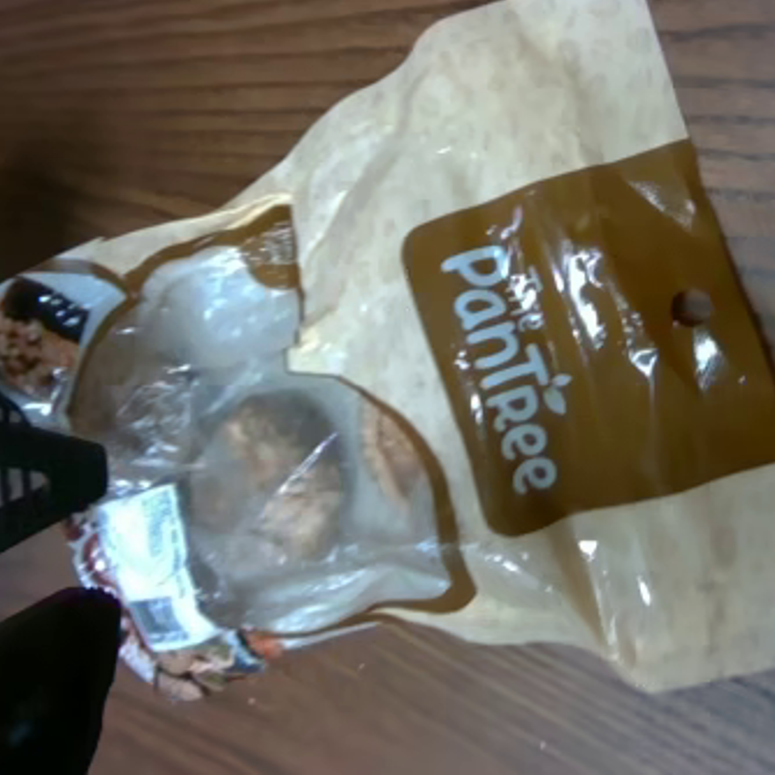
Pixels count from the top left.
Suppose the picture is rotated 360 degrees. Which side of the gripper would the white sticker at 140,523 then be on, left or right?

left

If you stood in front of the camera facing into its lens, which hand would be on the side of the white sticker at 140,523: left or right?

right

